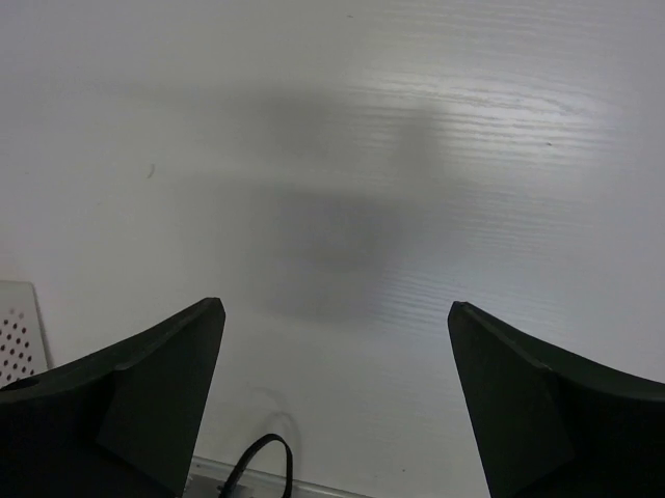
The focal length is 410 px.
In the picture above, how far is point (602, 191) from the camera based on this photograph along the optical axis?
0.229m

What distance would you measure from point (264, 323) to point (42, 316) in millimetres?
192

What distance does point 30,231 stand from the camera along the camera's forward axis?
30.7cm

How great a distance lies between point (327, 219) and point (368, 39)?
0.350 ft

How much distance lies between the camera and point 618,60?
21.0 centimetres

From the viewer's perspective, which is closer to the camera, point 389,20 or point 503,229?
point 389,20

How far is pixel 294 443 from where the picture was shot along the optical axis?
32.0 cm

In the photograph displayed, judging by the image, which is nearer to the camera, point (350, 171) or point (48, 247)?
point (350, 171)

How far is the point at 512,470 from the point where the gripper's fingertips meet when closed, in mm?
75

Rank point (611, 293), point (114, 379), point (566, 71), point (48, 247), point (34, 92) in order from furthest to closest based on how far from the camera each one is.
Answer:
point (48, 247)
point (34, 92)
point (611, 293)
point (566, 71)
point (114, 379)

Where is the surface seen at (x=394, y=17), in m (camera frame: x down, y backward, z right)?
(-0.130, -0.222, 0.030)

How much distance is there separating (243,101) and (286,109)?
0.090ft

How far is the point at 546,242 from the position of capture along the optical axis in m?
0.242

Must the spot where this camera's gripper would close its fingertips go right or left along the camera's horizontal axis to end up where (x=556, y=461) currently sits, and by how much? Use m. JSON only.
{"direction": "right", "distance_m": 0.043}

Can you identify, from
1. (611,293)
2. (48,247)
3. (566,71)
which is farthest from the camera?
(48,247)

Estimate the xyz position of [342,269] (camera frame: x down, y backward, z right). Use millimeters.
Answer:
(10, -271, 2)

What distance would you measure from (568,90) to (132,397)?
244 mm

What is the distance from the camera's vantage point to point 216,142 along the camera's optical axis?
26.0 centimetres

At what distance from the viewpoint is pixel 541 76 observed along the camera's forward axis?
21.8cm

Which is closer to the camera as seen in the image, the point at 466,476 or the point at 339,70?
the point at 339,70

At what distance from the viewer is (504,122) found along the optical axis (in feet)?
0.748

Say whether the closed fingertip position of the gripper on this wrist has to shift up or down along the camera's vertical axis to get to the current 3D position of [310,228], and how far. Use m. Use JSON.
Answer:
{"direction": "up", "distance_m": 0.038}

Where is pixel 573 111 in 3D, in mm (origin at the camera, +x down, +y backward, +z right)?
(-78, -220, 127)

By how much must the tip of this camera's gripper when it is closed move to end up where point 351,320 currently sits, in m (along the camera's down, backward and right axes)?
(0.024, -0.131, 0.011)

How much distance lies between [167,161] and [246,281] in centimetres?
9.6

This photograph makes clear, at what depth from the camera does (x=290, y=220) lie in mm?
267

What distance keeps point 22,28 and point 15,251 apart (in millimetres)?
161
